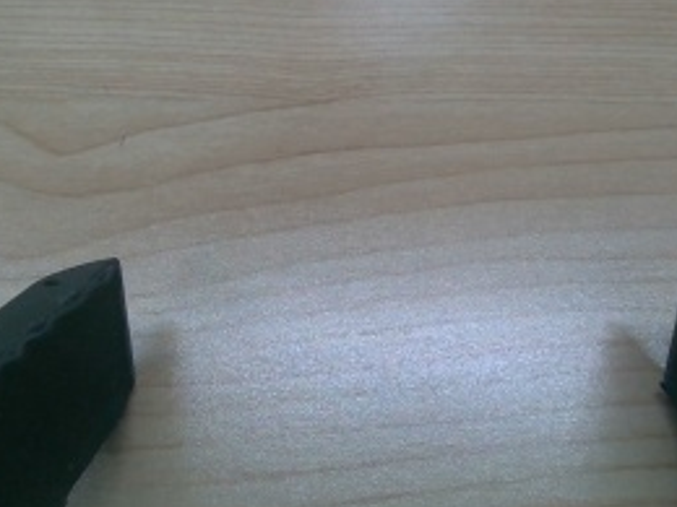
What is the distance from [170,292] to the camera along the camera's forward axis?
121 mm

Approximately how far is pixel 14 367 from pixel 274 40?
117 millimetres

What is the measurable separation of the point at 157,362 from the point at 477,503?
0.218 ft

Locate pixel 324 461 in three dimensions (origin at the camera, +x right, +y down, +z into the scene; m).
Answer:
(-0.003, 0.038, 0.104)

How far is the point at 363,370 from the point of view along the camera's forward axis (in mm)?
112

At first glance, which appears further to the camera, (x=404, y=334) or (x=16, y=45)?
(x=16, y=45)

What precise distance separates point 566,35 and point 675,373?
0.100 metres

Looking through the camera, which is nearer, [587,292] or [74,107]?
[587,292]

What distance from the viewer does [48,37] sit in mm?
156

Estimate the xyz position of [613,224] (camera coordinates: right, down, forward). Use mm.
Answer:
(62, -7, 127)

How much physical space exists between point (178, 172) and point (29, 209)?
0.113ft

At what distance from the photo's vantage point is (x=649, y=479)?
0.102 m

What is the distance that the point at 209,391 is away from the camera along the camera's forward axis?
111mm

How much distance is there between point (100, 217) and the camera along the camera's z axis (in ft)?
0.424

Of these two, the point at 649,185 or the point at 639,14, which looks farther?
the point at 639,14

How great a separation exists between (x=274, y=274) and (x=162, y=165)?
0.133 ft

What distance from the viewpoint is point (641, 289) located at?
0.120m

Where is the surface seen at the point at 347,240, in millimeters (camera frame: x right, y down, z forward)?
(2, -3, 126)

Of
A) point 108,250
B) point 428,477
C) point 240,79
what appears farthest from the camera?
point 240,79

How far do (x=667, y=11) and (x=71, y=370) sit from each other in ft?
0.577

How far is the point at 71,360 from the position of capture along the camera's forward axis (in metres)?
0.074

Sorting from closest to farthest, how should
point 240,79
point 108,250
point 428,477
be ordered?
point 428,477 → point 108,250 → point 240,79

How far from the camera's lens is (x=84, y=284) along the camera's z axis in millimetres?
81
